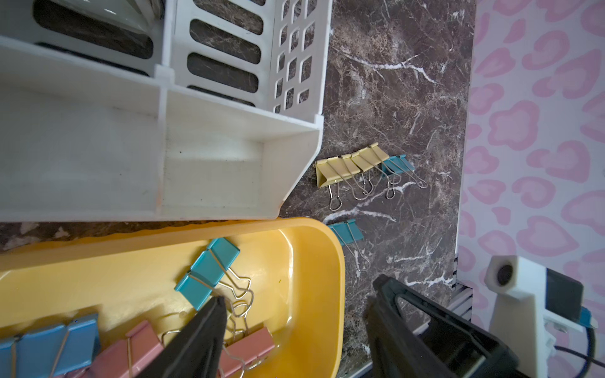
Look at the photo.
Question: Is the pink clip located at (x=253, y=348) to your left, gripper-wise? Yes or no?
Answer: yes

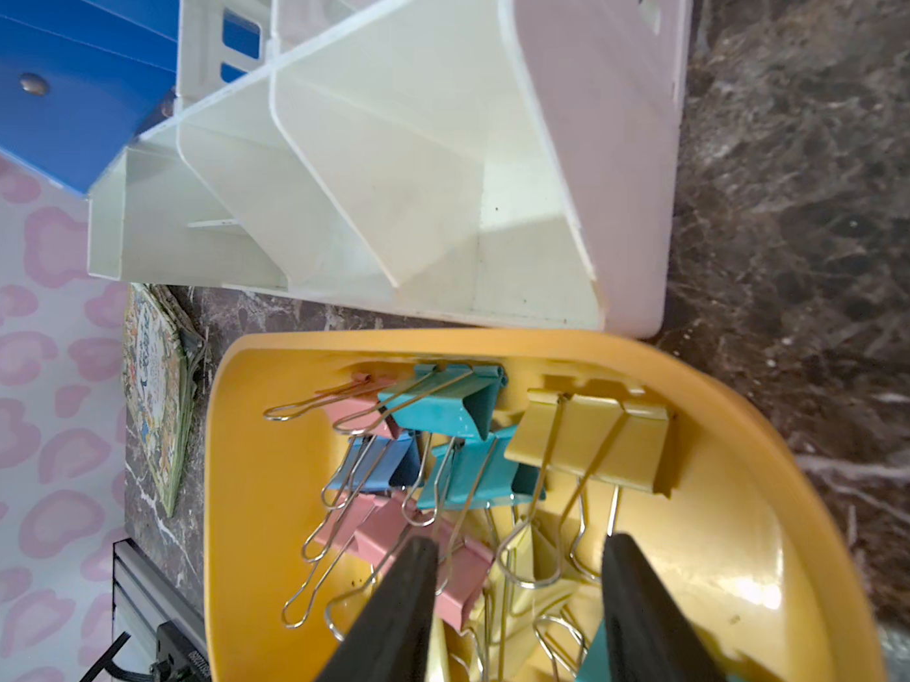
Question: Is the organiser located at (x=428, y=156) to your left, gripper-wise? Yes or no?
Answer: yes

